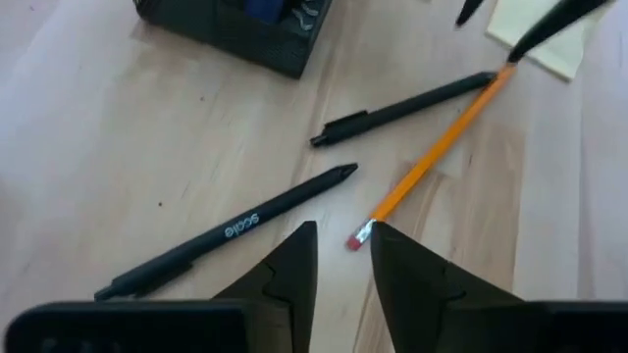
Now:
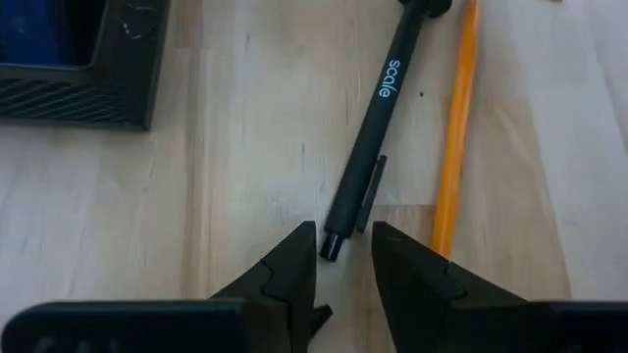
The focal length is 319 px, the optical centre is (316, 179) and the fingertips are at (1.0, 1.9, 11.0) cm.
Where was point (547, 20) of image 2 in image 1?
[555, 91]
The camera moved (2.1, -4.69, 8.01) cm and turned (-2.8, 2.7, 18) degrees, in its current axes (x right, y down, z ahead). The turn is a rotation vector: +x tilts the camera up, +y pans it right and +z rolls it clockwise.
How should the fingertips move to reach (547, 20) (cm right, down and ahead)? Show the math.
In image 1: (555, 91)
Lens distortion: small
Corrected for the turn = (555, 91) rotated by (2.8, -2.7, -18) degrees = (497, 10)
Shift in x = 497 - 547 = -50 px
Pixels from centre = 497 - 316 = 181 px
Depth = (focal length · move right - pixels from centre · move ahead) / shift = (319 · 2.1 - 181 · 8.01) / (-50) = (669.9 - 1449.81) / (-50) = -779.91 / (-50) = 15.6 cm
Right of the camera ≈ 11.4 cm
Down from the camera ≈ -7.9 cm
Offset = (right, down, depth) - fingertips = (11.4, -7.9, 15.6) - (1.0, 1.9, 11.0) = (10.4, -9.8, 4.6) cm
Between the fingers? no
